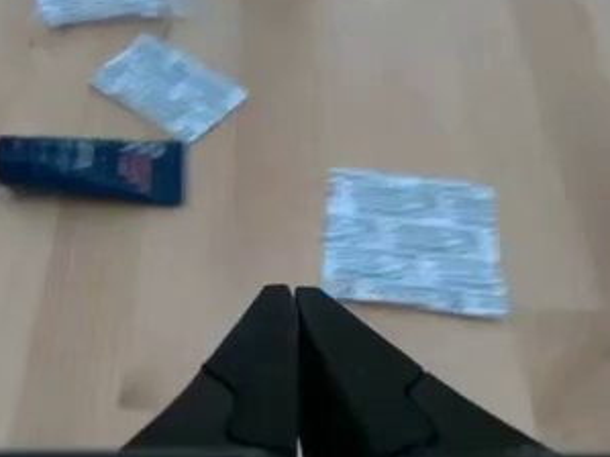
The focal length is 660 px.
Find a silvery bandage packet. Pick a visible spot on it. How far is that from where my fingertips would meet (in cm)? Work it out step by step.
Where the fingertips would meet: pixel (299, 317), depth ≈ 10.9 cm
Silvery bandage packet: pixel (413, 247), depth ≈ 34.8 cm
Ahead = object depth - fingertip depth = 34.8 - 10.9 = 23.9 cm
Right of the fingertips ≈ 8.3 cm
Down from the fingertips ≈ 0.4 cm
Straight-line distance = √(ahead² + right² + down²) = √(23.9² + 8.3² + 0.4²) = 25.3 cm
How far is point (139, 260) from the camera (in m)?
0.345
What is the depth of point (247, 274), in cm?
33.9
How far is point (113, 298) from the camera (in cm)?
33.2
